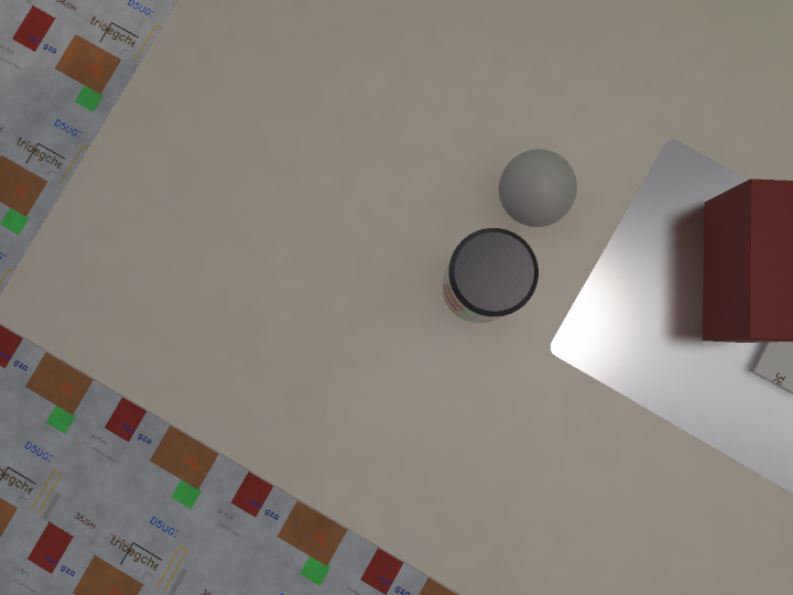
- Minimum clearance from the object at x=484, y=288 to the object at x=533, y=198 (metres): 0.029
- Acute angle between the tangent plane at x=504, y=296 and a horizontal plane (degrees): 0
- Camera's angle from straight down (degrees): 5
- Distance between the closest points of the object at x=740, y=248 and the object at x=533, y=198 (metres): 0.123
